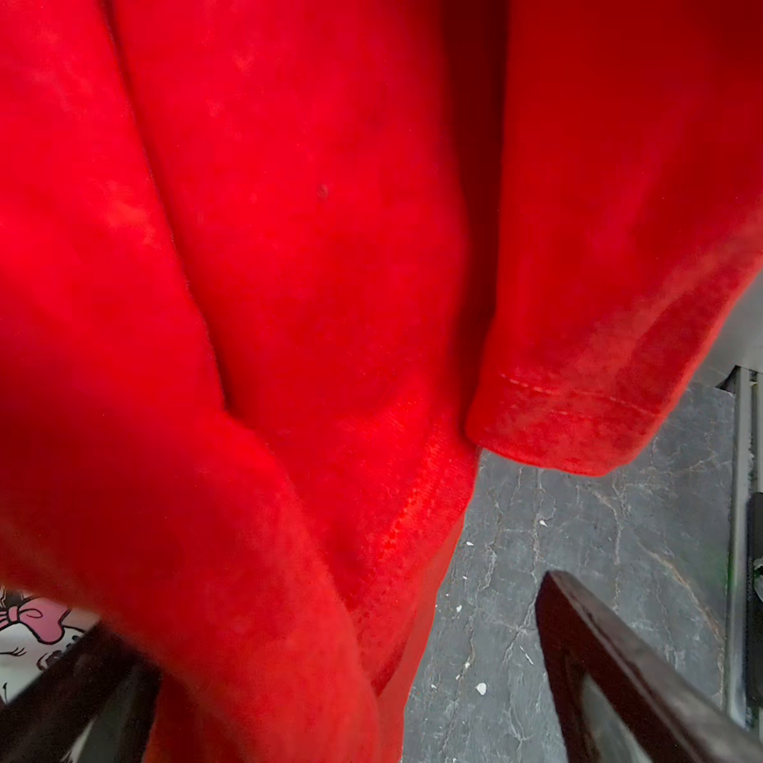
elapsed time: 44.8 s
Query: What does the arm have to do, in the gripper's frame, to bring its fingertips to the red fabric at (274, 264) in inches? A rough figure will do.
Result: 0 in left, then 3 in up, then 0 in forward
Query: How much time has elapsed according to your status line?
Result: 44.8 s
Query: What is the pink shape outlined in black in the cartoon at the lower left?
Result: a bow
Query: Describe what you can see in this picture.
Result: A large piece of soft red cloth hangs close to the camera, with dark gripper jaws below it, a grey marble-patterned surface behind, and part of a cartoon with a pink bow at the lower left.
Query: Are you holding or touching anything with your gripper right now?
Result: The jaws look open, and the left one is right up against the red cloth, but I can't tell if it's touching it.
